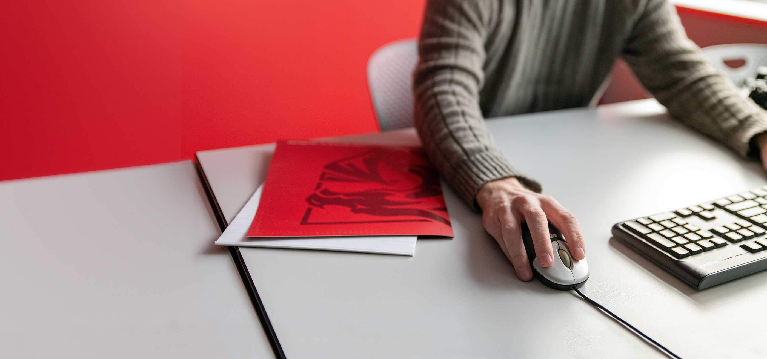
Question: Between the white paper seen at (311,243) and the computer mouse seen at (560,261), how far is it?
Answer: Approximately 27.8 cm

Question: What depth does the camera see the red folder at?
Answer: Approximately 85.5 cm

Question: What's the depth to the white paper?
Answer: Approximately 74.8 cm

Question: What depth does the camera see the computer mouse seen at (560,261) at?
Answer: Approximately 71.0 cm

